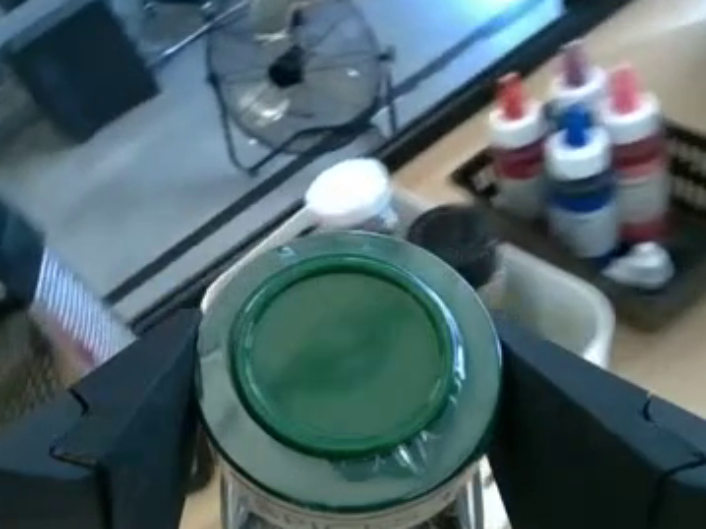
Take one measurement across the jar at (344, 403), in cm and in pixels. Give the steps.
Physical size ≈ 4.0 cm
Opposite edges: (199, 403), (496, 403)
Apparent size = 496 - 199 = 297 px
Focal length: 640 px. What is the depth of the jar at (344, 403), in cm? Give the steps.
Depth = focal length · physical size / apparent size = 640 · 4.0 / 297 = 8.6 cm
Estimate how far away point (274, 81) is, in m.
1.864
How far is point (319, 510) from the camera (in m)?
0.081
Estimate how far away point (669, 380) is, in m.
0.327
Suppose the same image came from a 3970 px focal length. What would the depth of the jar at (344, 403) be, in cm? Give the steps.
Depth = focal length · physical size / apparent size = 3970 · 4.0 / 297 = 53.5 cm
